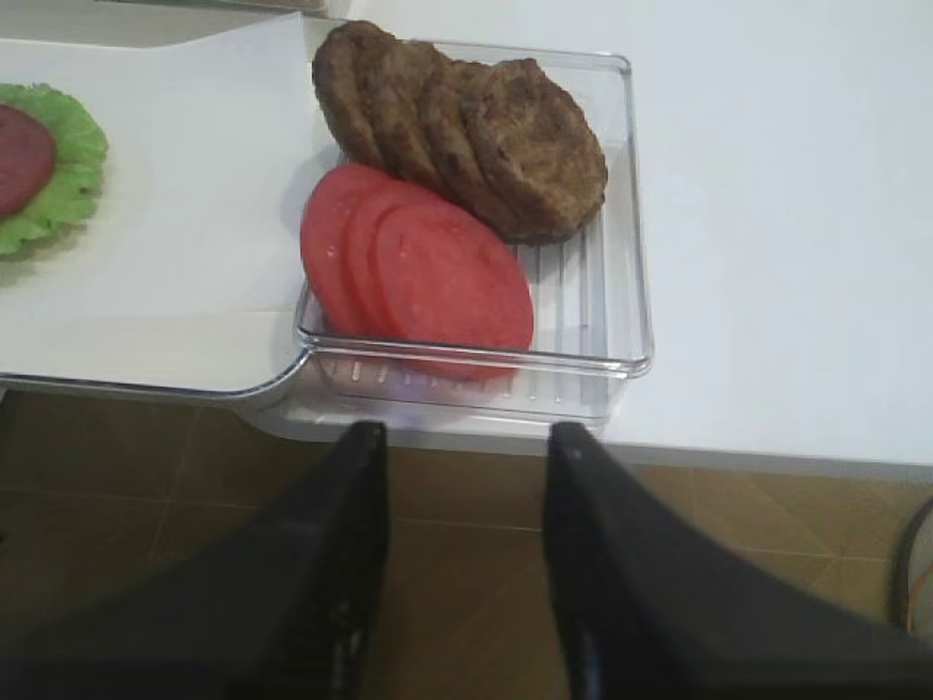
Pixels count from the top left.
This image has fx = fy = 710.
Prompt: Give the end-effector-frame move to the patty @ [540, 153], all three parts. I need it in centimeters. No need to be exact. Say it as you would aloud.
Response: Three centimetres to the right; three centimetres up; twenty-four centimetres forward

